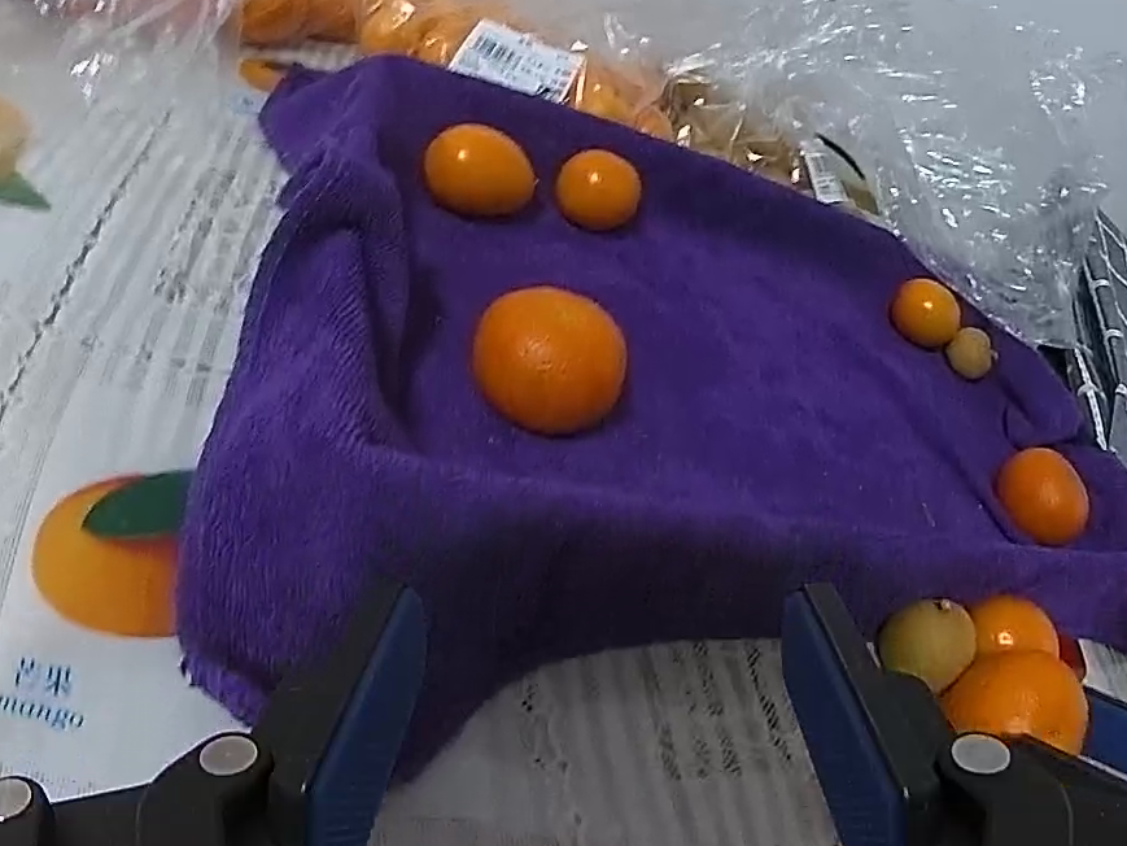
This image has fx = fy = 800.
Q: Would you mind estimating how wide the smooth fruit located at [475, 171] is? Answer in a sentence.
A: It measures about 3.9 centimetres.
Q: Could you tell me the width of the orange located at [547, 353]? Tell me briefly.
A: Something like 4.1 centimetres.
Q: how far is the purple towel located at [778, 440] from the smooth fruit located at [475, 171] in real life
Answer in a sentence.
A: It's about 13.7 centimetres.
